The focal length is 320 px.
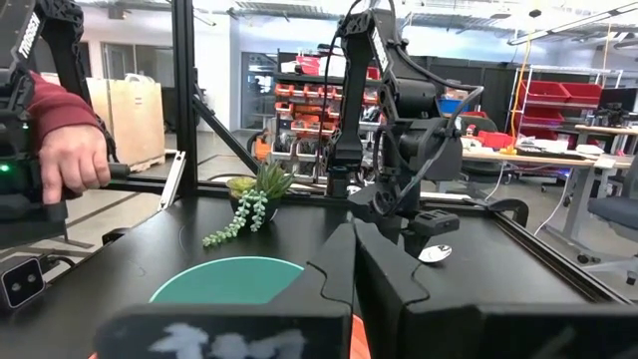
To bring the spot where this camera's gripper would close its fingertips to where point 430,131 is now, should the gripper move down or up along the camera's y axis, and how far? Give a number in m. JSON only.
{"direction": "up", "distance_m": 0.078}

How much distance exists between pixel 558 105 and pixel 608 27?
5.526 feet

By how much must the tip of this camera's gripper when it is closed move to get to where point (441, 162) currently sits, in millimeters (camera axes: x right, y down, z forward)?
(138, -41, 287)

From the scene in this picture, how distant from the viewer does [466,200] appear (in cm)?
82.0

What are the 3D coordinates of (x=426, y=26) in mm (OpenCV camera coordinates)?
(1587, -2311, 4813)

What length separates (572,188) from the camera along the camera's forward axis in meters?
3.156

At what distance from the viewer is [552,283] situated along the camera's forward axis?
1.605ft

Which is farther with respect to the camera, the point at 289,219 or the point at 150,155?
the point at 150,155

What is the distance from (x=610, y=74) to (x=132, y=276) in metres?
6.188

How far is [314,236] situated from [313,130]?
6.995 ft

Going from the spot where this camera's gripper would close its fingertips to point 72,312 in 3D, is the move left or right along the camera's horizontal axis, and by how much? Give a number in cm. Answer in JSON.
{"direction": "left", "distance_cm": 28.8}

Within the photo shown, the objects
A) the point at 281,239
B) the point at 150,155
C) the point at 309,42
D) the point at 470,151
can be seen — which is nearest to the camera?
the point at 281,239

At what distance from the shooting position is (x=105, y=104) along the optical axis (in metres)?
3.363

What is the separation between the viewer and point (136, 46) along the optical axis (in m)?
4.732

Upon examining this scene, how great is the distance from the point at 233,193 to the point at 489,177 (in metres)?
2.844

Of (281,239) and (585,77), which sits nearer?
(281,239)

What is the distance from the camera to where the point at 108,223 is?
2.596 m

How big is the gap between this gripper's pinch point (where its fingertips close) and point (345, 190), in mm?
667

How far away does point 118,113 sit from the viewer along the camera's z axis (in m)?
3.440

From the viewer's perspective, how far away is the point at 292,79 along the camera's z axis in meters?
2.517

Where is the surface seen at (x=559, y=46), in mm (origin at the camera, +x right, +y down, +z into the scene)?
(3570, -2002, 4767)

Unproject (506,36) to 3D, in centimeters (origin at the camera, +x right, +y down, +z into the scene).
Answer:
(278.9, -215.6, 478.3)

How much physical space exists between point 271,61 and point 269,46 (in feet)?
0.818

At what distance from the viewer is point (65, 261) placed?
0.450 metres

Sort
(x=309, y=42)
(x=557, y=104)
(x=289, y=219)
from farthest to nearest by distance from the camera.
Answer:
(x=309, y=42) > (x=557, y=104) > (x=289, y=219)

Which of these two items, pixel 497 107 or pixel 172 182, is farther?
pixel 497 107

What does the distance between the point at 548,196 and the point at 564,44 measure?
248.1 cm
